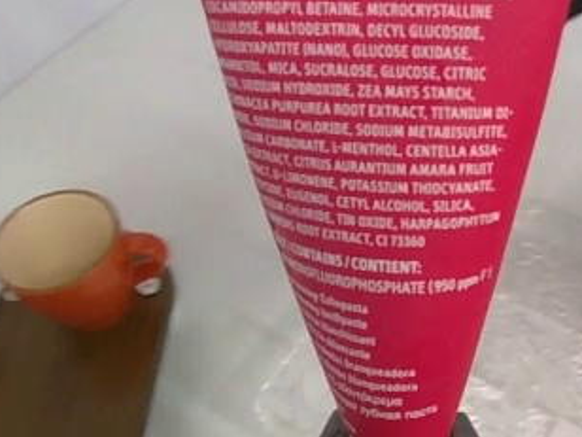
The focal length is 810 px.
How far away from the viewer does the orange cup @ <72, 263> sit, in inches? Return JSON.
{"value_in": 15.9}
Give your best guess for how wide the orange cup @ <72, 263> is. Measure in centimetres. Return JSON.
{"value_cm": 7.2}
